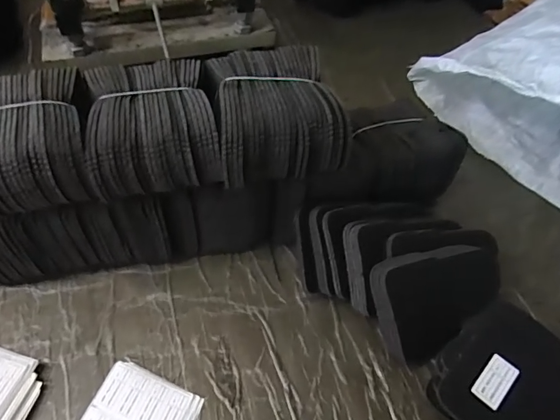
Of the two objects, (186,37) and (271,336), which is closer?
(271,336)

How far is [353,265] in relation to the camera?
1.383 ft

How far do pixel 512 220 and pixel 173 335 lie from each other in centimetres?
42.4

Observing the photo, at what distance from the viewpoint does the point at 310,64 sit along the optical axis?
1.390 ft

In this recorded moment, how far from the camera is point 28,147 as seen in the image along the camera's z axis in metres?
0.333

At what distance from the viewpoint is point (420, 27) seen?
2.498 ft

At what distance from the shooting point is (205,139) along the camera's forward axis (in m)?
0.362

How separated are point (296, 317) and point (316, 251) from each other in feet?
0.240

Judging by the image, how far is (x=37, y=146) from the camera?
33.4 cm

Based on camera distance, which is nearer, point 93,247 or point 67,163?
point 67,163

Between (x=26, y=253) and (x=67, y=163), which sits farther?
(x=26, y=253)

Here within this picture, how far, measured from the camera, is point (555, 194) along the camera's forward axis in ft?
1.828

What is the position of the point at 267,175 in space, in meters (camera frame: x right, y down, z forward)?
(-0.013, -0.033, 0.405)

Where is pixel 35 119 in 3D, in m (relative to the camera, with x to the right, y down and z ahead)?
(-0.209, -0.077, 0.349)

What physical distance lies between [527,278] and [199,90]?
409mm

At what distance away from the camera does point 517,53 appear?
55.5cm

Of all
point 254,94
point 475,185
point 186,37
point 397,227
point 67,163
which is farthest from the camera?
point 186,37

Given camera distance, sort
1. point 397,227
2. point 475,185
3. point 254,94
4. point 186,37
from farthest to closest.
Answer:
point 186,37 > point 475,185 > point 397,227 > point 254,94

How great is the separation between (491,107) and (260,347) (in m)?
0.489

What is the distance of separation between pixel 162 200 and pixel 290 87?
0.533ft

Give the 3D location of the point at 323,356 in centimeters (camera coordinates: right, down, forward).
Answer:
(4.2, 14.5, 42.1)

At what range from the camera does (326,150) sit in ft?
1.291

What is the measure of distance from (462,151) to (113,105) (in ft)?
1.246
